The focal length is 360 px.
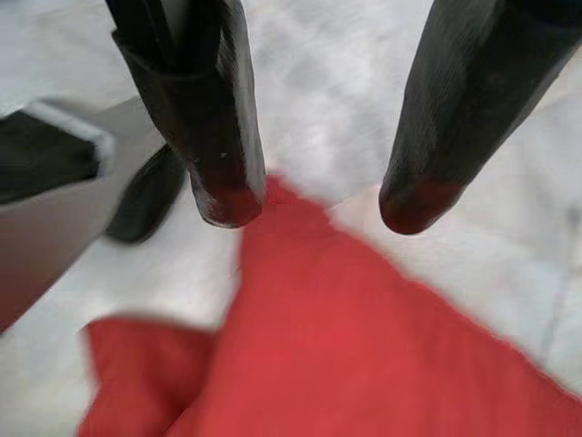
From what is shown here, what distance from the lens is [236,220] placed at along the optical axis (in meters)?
0.091

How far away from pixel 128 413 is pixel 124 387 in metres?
0.023

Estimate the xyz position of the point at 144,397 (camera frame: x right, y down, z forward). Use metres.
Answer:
(-0.112, 0.131, 0.265)

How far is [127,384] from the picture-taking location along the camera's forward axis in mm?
276

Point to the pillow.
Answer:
[364,347]

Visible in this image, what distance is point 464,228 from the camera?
0.448 meters

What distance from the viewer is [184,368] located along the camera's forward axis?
291mm

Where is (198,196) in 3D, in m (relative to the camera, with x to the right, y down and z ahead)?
(-0.021, -0.006, 0.078)

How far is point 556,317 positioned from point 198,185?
1.750 feet

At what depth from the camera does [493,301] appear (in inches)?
17.29

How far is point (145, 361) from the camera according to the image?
0.946ft

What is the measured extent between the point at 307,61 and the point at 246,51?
424 mm

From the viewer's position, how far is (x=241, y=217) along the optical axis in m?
0.089

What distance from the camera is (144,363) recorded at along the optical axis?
0.941ft
